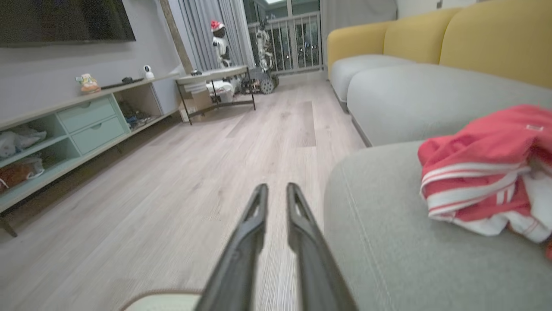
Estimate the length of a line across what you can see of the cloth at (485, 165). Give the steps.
True size ≈ 14.3 cm
Edges: (485, 117), (485, 235)
Apparent size = 235 - 117 = 118 px
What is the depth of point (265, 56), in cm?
312.0
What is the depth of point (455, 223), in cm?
25.5
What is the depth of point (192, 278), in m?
0.662
